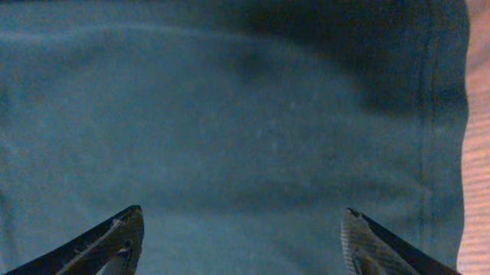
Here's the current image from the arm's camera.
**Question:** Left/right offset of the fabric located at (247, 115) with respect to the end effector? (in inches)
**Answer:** 0.1 inches to the right

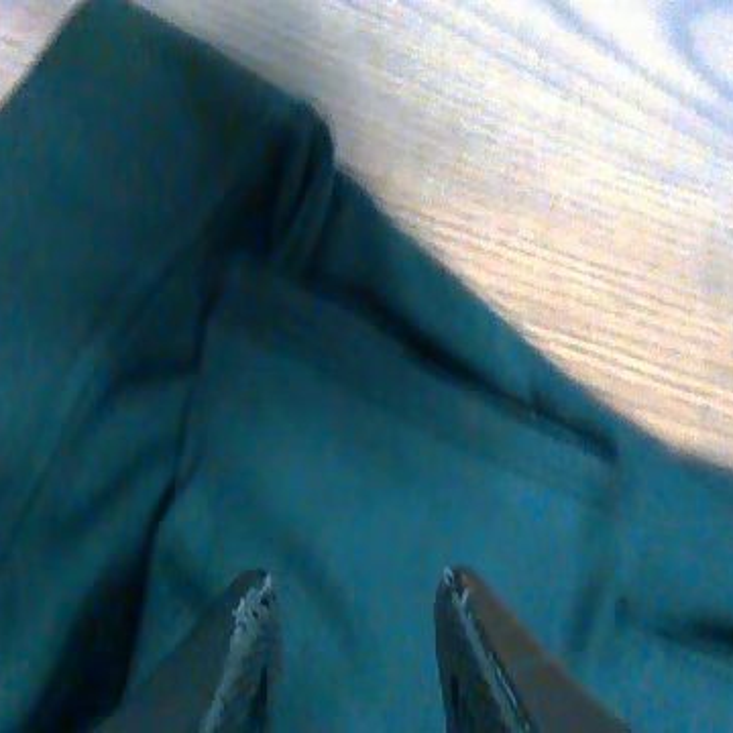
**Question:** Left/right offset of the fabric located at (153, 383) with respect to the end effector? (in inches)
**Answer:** 2.4 inches to the left

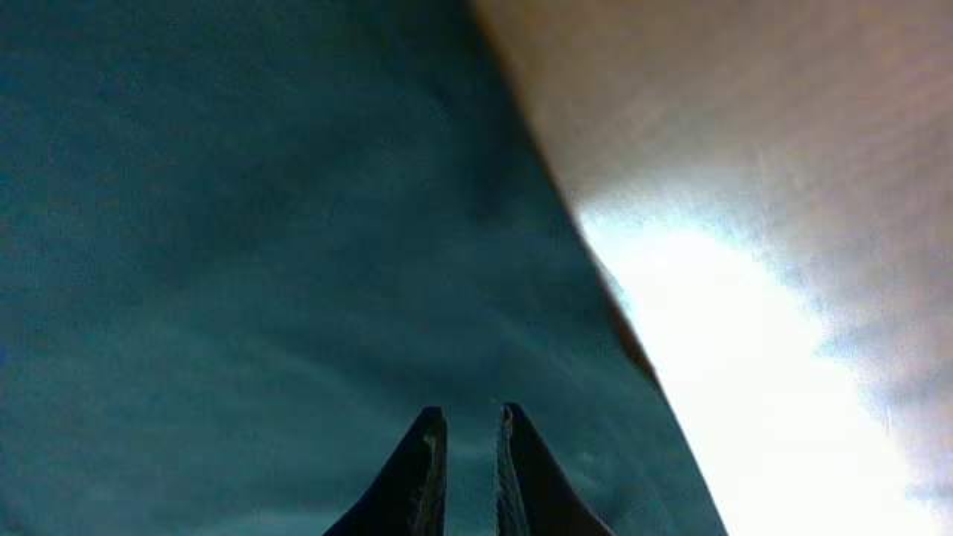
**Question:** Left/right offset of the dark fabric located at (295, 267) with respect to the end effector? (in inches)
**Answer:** 2.1 inches to the left

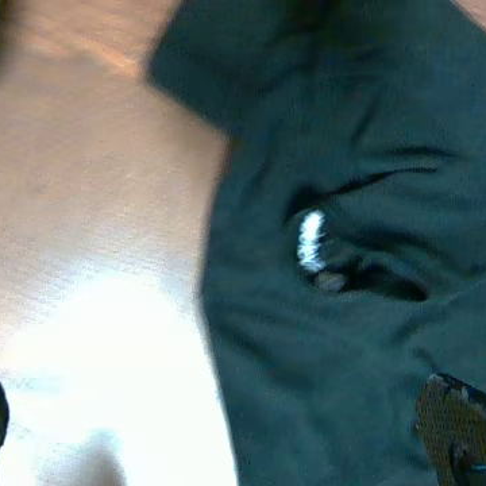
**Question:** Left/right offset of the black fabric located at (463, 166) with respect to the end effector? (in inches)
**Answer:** 6.9 inches to the right

